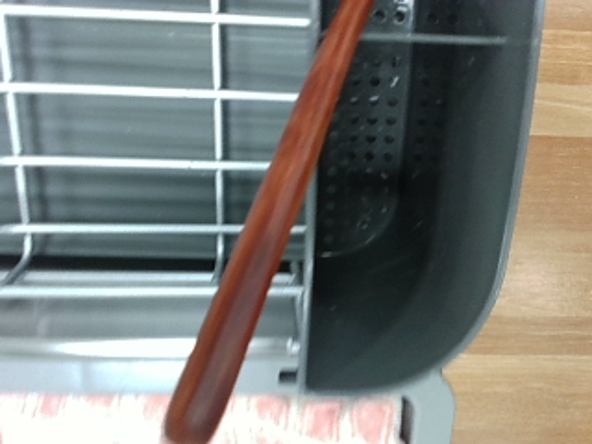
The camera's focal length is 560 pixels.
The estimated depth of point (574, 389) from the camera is 0.358 m.
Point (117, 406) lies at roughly 0.223 m from the camera.
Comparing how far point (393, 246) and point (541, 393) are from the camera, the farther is point (541, 393).
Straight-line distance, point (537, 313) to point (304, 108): 0.271 m.
